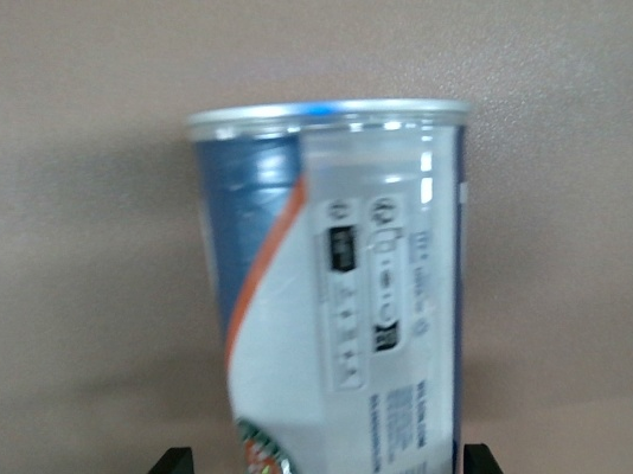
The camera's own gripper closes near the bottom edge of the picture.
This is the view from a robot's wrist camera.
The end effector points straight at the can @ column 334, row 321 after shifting 4 mm to the right and 57 mm up.
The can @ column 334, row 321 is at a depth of 111 mm.
